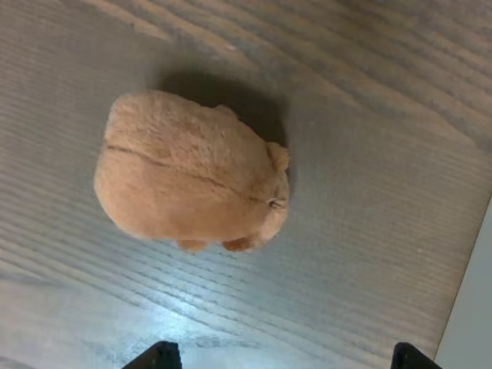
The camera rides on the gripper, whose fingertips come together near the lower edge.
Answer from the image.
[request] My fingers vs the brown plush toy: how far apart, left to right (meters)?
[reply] left 0.039
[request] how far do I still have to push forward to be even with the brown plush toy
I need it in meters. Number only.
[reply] 0.105
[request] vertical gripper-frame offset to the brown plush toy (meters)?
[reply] up 0.005
